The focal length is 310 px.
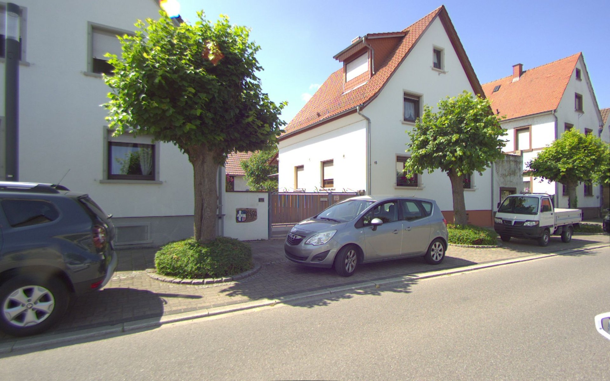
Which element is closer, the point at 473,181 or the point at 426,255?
the point at 426,255

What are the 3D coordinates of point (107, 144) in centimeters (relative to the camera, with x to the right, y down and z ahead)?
(-562, -131, 879)

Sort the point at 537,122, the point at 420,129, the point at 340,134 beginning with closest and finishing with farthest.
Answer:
the point at 420,129
the point at 340,134
the point at 537,122

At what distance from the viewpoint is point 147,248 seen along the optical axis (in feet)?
27.2

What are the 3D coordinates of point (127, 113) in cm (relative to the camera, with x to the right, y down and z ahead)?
(-306, -130, 532)

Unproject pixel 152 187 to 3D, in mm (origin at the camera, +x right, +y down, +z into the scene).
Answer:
(-4470, -152, 9041)

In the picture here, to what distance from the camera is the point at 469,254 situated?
8505 millimetres

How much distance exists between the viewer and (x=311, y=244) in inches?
236

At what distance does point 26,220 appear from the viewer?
11.9 ft

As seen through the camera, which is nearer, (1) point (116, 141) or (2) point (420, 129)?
(1) point (116, 141)

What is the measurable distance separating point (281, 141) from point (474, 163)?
12.5 meters

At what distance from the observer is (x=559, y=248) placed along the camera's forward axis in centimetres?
968

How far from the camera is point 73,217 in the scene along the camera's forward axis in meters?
3.84

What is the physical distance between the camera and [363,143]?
1320cm

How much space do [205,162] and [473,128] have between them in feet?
26.4

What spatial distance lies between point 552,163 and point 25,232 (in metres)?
18.8

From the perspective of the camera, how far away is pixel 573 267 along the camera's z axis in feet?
23.0

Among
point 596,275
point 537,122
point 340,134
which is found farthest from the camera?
point 537,122

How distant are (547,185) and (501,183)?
6.08 metres

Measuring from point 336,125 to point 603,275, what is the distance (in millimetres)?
10790

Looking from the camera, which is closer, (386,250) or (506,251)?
(386,250)

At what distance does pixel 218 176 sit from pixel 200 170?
12.0 ft

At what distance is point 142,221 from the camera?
351 inches
